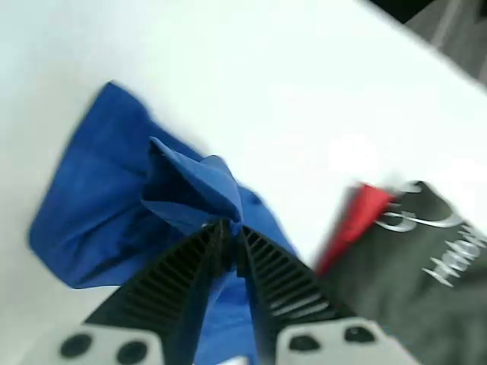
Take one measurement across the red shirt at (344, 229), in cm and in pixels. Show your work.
Physical span ≈ 8.7 cm
Edges: (316, 264), (380, 188)
Span in pixels = √((380 − 316)² + (264 − 188)²) = 99 px
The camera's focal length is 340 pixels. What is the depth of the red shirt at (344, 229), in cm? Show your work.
Depth = focal length × physical span ÷ span in pixels = 340 × 8.7 ÷ 99 = 29.9 cm
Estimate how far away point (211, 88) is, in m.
0.31
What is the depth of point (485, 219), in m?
0.34
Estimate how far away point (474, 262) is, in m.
0.29
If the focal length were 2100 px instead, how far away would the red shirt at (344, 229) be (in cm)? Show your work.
Depth = focal length × physical span ÷ span in pixels = 2100 × 8.7 ÷ 99 = 184.5 cm
